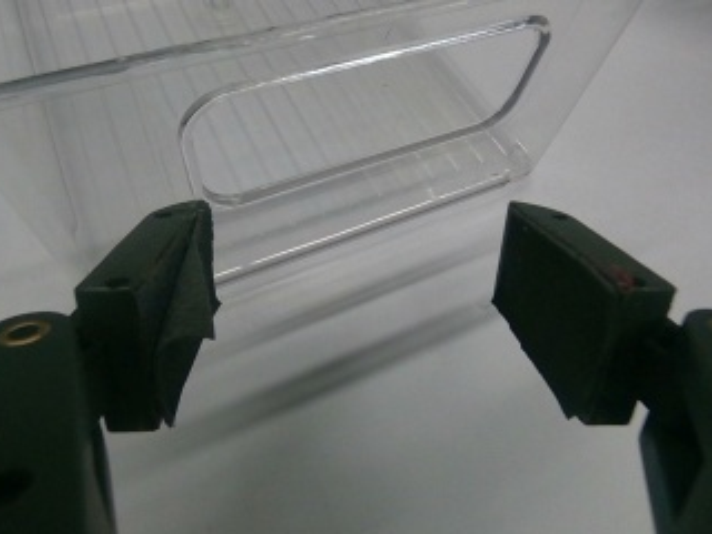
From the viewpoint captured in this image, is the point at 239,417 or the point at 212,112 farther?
the point at 212,112

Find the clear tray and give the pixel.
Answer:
(230,101)

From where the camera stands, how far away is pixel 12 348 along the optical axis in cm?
6.6

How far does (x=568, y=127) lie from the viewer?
195 mm

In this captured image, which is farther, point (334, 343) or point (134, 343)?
point (334, 343)

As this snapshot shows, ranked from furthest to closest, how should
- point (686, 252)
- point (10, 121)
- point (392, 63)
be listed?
point (392, 63) > point (686, 252) > point (10, 121)

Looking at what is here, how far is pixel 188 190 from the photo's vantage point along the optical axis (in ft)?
0.316

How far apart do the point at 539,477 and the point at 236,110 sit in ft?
0.506

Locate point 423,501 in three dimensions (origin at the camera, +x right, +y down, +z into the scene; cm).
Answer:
(1.7, 5.9, 12.2)

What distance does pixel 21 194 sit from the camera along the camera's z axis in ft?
0.282

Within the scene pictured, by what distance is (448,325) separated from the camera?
14.6 cm

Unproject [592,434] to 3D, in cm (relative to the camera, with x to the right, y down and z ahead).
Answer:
(6.5, 4.6, 13.6)

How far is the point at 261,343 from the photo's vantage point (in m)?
0.136

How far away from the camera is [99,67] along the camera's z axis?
70 millimetres

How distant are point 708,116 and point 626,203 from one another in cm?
7.2

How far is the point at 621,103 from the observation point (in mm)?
207

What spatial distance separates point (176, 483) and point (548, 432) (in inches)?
3.89

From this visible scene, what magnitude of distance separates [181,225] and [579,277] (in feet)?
0.237
